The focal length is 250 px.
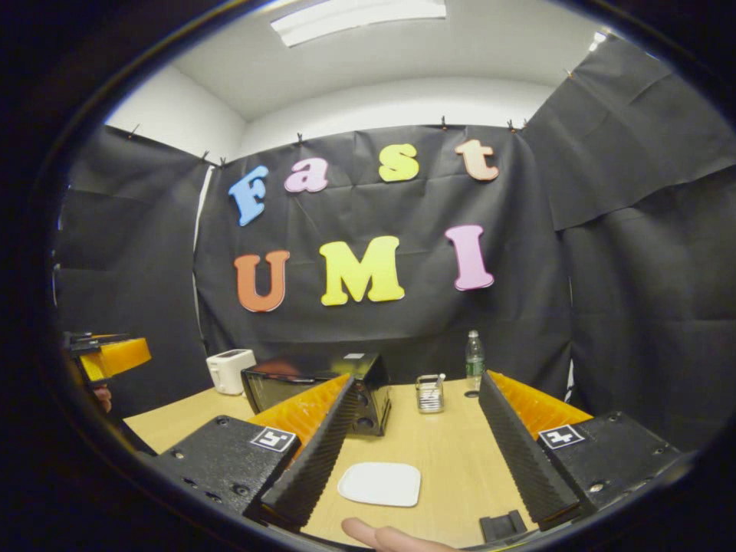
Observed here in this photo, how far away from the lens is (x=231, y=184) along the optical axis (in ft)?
4.064

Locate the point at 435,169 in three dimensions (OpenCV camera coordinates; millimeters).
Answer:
(312, -605, 1088)

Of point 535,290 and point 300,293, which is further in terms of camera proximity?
point 300,293

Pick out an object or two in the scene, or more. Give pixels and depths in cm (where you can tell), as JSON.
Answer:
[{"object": "white plate", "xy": [380, 483]}, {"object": "bottle", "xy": [471, 359], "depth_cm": 69.7}, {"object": "oven", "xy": [279, 392], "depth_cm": 51.7}, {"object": "small metal holder", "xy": [428, 393], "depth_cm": 61.4}]

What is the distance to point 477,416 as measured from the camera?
49.9cm

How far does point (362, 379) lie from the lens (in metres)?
0.470

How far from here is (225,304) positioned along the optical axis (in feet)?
3.569

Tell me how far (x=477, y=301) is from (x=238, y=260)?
1.142m

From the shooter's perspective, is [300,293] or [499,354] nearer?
[499,354]

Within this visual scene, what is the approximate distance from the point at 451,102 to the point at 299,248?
1523 mm

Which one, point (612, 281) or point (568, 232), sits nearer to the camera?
point (612, 281)

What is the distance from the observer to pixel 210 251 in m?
1.137

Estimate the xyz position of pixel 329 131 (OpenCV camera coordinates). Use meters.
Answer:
(-0.307, -1.071, 1.366)

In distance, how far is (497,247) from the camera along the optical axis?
0.933 m

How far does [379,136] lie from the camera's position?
3.907ft

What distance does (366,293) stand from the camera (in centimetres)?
105.0

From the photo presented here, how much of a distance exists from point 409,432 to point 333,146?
58.01 inches

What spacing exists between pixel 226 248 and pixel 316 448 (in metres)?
1.326
